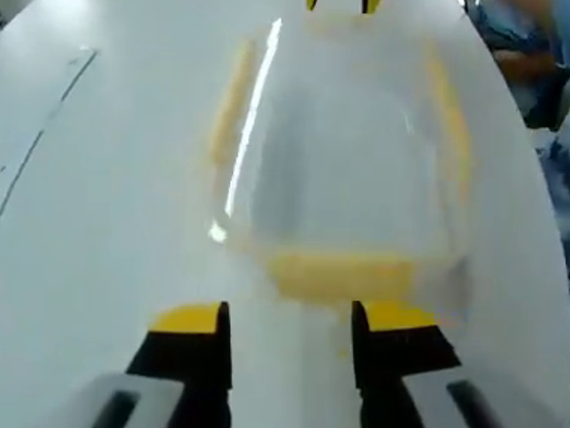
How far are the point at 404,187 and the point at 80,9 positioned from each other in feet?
2.359

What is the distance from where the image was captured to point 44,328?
0.196 metres

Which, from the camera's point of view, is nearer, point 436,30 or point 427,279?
point 427,279

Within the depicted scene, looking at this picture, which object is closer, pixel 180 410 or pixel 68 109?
pixel 180 410

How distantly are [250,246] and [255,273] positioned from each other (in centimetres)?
2.0

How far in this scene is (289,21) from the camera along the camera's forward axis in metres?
0.348

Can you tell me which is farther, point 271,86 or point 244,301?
point 271,86

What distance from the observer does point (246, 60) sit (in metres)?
0.315

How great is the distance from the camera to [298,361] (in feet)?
0.606

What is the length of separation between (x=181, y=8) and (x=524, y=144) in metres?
0.500

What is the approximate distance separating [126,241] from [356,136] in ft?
0.685

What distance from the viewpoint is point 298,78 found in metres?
0.295

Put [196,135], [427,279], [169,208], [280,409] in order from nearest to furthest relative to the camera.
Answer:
1. [280,409]
2. [427,279]
3. [169,208]
4. [196,135]

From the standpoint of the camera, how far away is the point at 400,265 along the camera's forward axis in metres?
0.206

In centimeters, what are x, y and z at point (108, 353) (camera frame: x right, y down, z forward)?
(-12.7, 10.9, 19.0)

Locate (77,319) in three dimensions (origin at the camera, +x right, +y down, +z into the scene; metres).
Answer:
(-0.161, 0.092, 0.201)

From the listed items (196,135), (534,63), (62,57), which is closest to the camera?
(196,135)

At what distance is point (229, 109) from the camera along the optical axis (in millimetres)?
282

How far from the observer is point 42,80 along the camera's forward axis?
1.163ft

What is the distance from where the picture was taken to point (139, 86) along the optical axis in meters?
0.314

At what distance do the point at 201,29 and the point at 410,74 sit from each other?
27.5 centimetres

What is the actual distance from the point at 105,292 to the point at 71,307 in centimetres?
3.9

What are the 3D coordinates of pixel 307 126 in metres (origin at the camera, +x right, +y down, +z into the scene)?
(0.020, -0.075, 0.266)
